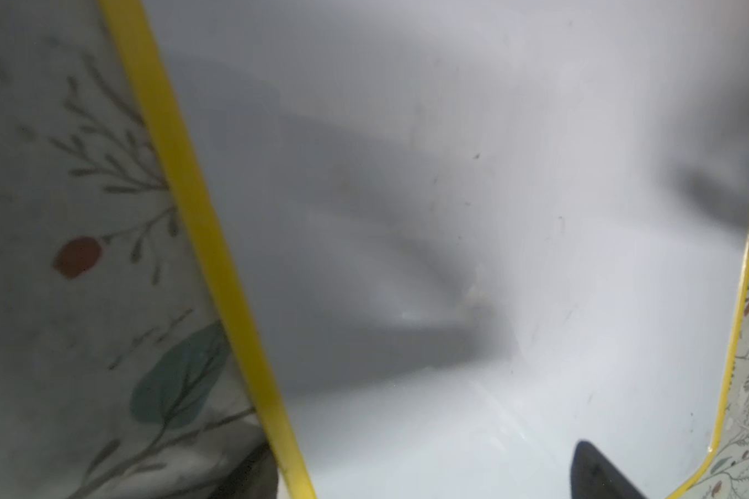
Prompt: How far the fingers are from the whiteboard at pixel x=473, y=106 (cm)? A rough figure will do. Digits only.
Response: 9

